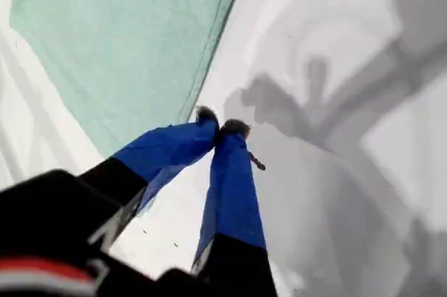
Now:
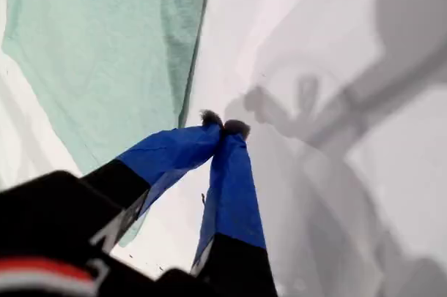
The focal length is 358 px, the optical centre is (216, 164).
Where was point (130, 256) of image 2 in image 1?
[144, 232]
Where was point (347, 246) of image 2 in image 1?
[371, 235]
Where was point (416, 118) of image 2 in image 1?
out of view
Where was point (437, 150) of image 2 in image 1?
out of view
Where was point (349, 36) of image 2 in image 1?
out of view
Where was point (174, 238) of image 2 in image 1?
[187, 218]
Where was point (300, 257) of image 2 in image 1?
[318, 245]
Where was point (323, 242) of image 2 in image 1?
[345, 230]
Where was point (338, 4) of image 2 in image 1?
out of view
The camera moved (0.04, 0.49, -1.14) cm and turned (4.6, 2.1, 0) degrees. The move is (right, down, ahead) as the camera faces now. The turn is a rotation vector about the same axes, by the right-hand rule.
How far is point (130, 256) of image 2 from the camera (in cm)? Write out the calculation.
In image 1: (144, 232)
Lens distortion: small
Without the rotation = (144, 232) rotated by (-4.6, -2.1, 0) degrees = (129, 263)
Shift in y = 263 - 256 = 7 px, too small to triangulate
Estimated depth ≈ 29.5 cm
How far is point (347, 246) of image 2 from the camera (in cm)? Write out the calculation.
In image 1: (371, 235)
Lens distortion: small
Without the rotation = (371, 235) rotated by (-4.6, -2.1, 0) degrees = (358, 264)
Shift in y = 264 - 246 = 18 px
Pixels from centre = 264 - 164 = 100 px
Depth = (focal length * move down - pixels from centre * move ahead) / shift = (358 * 0.49 - 100 * (-1.14)) / 18 = (175.42 - (-114)) / 18 = 289.42 / 18 = 16.1 cm
